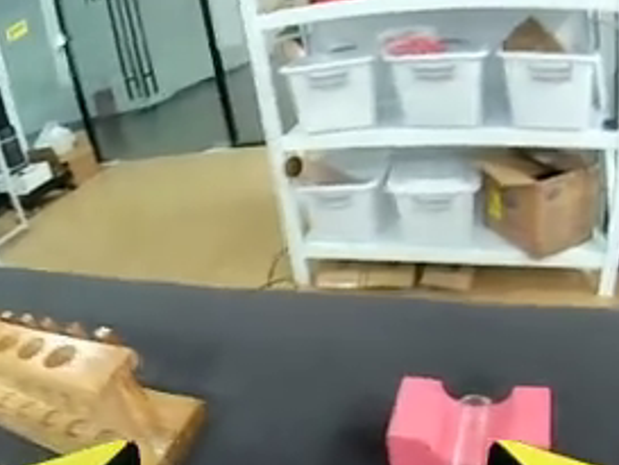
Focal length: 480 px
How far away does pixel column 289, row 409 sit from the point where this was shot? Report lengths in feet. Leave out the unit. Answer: 1.0
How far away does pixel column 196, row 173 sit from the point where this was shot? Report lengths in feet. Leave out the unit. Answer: 11.2
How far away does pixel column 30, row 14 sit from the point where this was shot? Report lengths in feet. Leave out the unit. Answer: 12.7
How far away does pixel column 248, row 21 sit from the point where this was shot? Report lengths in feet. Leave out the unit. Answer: 4.7
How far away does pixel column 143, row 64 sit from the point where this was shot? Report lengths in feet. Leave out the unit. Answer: 12.2
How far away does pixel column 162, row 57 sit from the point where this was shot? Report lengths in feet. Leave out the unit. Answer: 11.9
